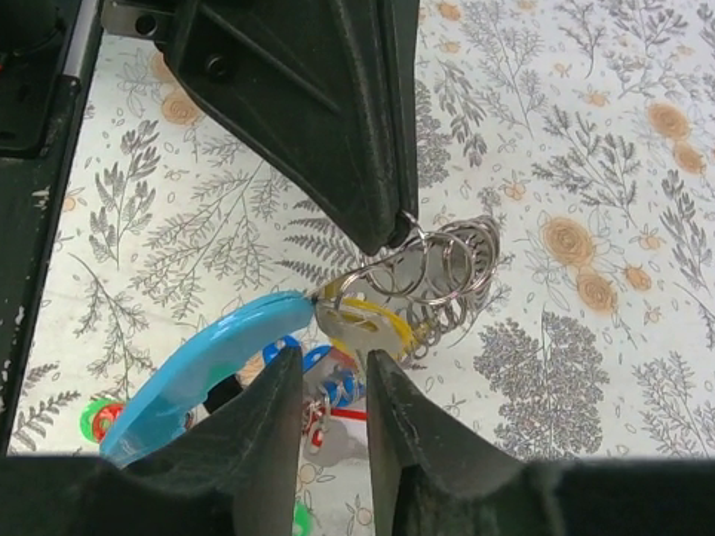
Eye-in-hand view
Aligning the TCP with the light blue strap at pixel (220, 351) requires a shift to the left.
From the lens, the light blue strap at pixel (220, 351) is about 153 mm away.
